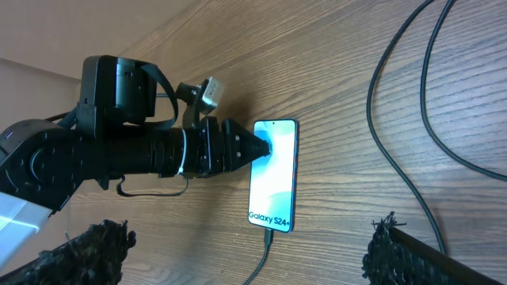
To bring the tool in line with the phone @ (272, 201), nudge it right.
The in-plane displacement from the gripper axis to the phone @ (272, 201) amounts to 2.9 cm right and 16.3 cm down.
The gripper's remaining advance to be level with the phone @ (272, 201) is 23.1 cm.
